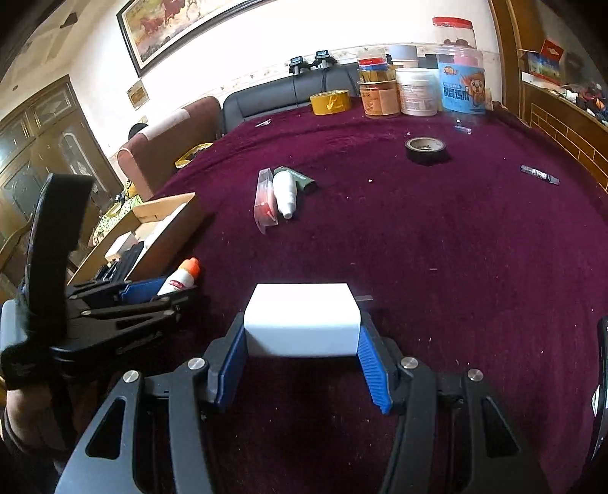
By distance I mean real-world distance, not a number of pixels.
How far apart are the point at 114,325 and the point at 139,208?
13.39 inches

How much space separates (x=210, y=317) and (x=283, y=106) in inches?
62.16

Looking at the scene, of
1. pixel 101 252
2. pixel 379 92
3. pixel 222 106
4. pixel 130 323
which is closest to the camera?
pixel 130 323

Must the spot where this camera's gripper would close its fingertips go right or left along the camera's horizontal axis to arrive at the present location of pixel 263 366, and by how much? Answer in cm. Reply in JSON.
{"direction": "left", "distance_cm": 2.7}

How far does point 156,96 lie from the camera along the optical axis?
1.585 meters

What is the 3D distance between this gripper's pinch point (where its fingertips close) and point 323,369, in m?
0.035

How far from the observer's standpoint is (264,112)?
140.6 centimetres

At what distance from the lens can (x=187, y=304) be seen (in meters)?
0.174

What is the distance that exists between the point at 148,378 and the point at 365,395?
110mm

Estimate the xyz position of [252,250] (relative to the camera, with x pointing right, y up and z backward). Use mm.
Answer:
(-49, 5, -225)

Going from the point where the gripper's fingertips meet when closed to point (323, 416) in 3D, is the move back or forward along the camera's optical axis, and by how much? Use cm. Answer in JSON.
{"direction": "back", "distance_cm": 2.0}

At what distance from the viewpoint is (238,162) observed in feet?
1.395

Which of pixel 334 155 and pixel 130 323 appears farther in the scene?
pixel 334 155

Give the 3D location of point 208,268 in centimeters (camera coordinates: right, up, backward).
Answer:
(-9.6, -1.3, -22.5)

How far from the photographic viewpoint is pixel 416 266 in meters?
0.161

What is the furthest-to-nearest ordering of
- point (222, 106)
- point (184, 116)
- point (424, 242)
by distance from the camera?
point (222, 106), point (184, 116), point (424, 242)

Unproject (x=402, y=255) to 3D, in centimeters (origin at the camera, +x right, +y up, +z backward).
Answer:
(7.8, 0.0, -17.2)

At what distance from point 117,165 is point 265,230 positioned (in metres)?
3.473

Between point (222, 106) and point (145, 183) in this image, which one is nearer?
point (145, 183)

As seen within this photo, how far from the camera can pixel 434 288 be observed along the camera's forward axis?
144 millimetres

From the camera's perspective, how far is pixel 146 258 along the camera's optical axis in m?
0.211

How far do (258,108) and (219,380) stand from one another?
1.736 m

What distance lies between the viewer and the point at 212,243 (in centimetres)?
25.2

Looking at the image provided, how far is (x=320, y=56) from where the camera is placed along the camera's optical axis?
1.136 meters

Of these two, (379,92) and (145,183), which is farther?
(145,183)

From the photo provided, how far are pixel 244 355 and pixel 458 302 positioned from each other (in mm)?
138

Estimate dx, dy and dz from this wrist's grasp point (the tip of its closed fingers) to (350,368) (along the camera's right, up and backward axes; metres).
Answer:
(0.027, -0.031, 0.003)
